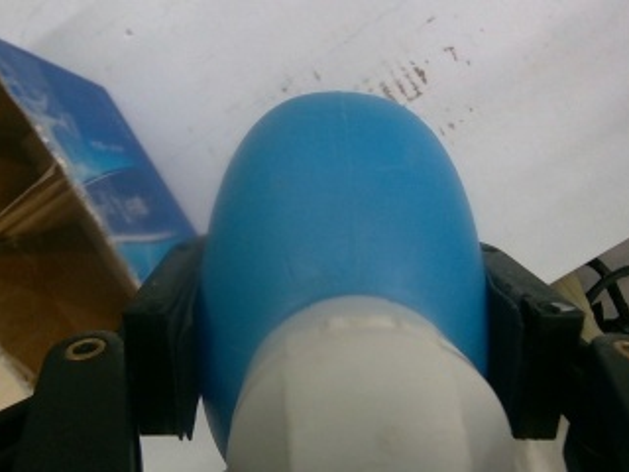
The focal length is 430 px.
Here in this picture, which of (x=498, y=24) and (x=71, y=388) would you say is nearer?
(x=71, y=388)

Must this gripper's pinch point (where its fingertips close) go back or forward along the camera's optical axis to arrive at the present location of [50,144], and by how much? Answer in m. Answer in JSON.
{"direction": "forward", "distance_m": 0.114}

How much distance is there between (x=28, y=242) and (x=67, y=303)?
56mm

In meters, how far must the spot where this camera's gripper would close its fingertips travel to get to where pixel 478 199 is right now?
0.34

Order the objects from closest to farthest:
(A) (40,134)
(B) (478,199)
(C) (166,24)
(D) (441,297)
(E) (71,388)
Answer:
(E) (71,388)
(D) (441,297)
(A) (40,134)
(C) (166,24)
(B) (478,199)

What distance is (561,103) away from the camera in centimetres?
40.5

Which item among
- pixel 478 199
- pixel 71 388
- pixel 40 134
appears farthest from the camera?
pixel 478 199

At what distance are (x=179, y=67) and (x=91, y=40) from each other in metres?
0.08

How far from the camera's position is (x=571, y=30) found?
39.5cm

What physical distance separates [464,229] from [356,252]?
28 millimetres

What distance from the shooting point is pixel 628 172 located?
0.42m

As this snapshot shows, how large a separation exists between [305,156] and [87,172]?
220mm

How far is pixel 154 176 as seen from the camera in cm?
37.8

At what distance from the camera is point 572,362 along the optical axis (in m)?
0.08

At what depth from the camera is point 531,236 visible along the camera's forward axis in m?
0.42

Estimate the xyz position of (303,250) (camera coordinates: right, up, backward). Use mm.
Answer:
(-2, -3, -76)

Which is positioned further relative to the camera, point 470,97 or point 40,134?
point 470,97

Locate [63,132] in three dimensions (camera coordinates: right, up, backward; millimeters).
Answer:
(-154, 63, -252)

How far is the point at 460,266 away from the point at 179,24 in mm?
384

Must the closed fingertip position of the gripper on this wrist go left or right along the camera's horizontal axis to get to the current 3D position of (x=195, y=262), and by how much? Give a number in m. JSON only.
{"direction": "left", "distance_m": 0.029}

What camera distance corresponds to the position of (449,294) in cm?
8.1

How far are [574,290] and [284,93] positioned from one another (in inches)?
18.35

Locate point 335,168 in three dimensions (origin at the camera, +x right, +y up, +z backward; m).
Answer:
(0.004, 0.013, -0.083)

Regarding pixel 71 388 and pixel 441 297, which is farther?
pixel 441 297

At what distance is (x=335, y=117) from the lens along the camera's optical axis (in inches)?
3.57

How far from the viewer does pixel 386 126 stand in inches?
3.61

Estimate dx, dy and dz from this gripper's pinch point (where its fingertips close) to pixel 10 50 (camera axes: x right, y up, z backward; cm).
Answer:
(-18.8, 12.1, -13.4)
